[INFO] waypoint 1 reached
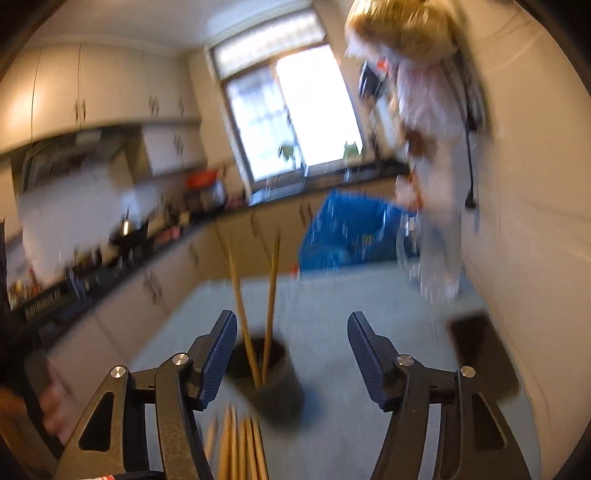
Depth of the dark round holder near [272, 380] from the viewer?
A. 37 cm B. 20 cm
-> B. 20 cm
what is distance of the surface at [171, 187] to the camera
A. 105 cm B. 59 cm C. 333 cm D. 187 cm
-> D. 187 cm
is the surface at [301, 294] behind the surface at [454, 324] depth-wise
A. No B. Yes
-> B. Yes
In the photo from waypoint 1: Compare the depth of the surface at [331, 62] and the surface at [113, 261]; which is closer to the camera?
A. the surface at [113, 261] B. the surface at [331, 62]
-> A. the surface at [113, 261]
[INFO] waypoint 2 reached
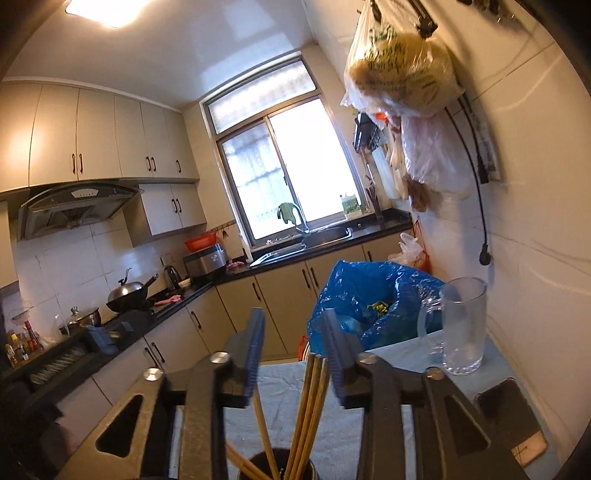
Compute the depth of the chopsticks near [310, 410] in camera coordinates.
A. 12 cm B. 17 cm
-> B. 17 cm
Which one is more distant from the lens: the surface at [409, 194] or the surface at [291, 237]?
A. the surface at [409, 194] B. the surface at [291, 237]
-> B. the surface at [291, 237]
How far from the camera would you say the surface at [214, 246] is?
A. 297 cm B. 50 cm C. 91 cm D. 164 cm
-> D. 164 cm
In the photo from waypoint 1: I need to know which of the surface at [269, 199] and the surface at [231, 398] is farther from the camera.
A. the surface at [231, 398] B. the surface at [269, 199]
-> B. the surface at [269, 199]
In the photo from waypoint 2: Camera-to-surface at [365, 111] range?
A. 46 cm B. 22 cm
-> A. 46 cm
